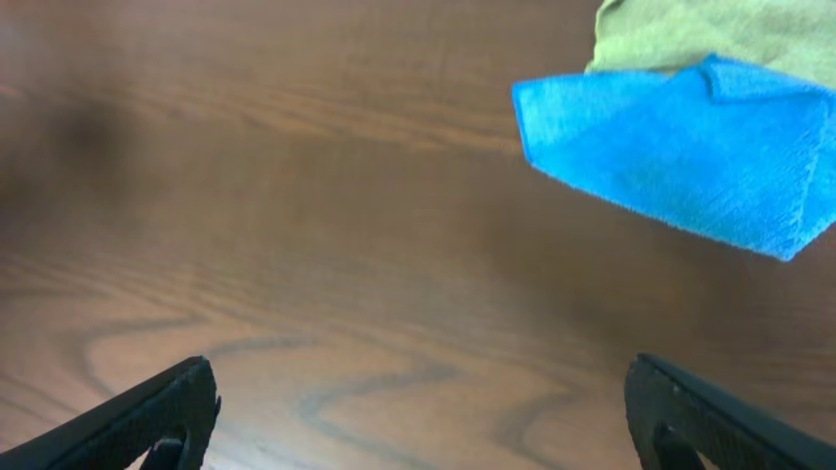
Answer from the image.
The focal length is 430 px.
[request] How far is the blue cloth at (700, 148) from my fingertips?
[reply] Approximately 0.33 meters.
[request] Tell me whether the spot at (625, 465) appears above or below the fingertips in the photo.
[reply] Below.
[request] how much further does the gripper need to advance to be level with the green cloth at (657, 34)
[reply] Approximately 0.31 meters.
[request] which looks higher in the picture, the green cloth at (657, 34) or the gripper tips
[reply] The green cloth at (657, 34).
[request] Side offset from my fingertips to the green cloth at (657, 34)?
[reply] Right: 0.20 meters.
